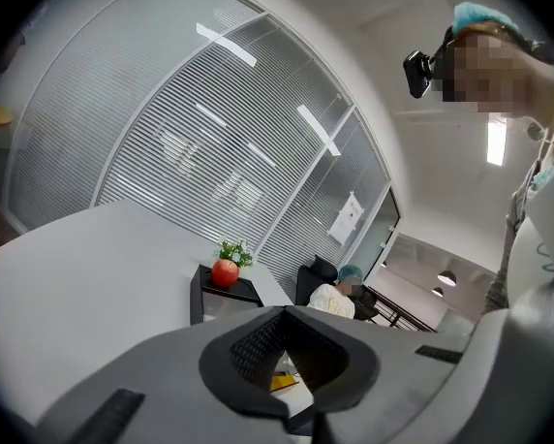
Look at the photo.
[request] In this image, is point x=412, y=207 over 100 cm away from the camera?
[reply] Yep
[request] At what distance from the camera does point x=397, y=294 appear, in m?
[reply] About 3.33 m
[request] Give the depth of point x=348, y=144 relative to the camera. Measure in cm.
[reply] About 122 cm
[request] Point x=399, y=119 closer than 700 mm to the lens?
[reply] Nope
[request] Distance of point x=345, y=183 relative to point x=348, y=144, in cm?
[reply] About 38 cm
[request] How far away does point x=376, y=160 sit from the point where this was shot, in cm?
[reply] About 146 cm
